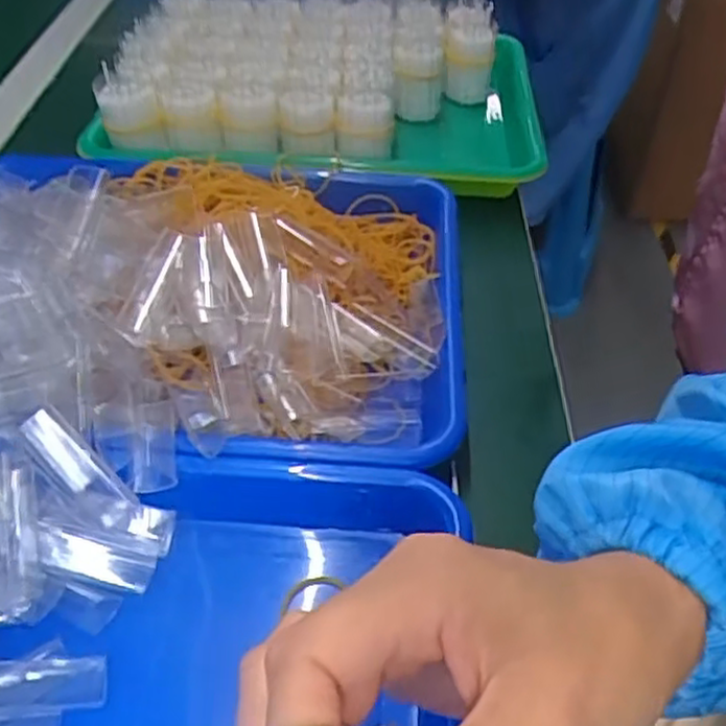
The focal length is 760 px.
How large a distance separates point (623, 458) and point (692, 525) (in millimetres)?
34

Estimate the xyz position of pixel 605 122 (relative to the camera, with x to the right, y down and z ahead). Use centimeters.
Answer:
(42.9, -42.5, 133.4)

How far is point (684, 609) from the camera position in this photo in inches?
8.71

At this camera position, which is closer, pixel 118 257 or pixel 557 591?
pixel 557 591

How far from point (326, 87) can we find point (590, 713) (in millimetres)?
464

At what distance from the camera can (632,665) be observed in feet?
0.66

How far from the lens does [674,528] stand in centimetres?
23.9

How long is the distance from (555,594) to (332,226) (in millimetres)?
301

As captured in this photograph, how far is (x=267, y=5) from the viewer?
607mm

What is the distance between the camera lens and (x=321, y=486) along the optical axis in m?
0.34

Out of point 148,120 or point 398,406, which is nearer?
point 398,406

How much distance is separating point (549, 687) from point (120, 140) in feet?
1.58

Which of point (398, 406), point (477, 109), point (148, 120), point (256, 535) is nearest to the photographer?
point (256, 535)

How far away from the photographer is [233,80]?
544 millimetres

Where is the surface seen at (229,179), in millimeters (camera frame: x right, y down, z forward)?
(-84, -116, 481)

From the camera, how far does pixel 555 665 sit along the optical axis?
0.19m

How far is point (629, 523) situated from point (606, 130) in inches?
48.46

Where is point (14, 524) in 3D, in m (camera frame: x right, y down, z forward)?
(-0.140, 0.065, 0.309)

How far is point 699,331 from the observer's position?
2.076 feet

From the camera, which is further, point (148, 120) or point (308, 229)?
point (148, 120)

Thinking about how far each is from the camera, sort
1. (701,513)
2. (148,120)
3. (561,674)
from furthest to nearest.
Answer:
(148,120) > (701,513) > (561,674)

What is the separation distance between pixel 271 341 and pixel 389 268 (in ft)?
0.33

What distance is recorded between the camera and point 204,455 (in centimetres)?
34.5
